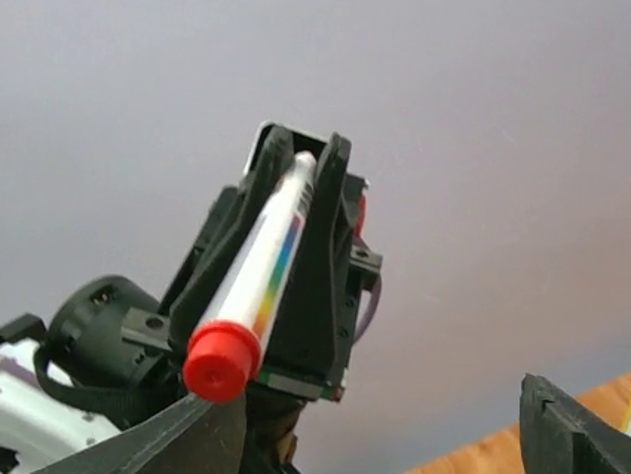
required lateral move for the marker located at (x=230, y=335):
Left.
the marker located at (x=230, y=335) camera distance:
0.092 m.
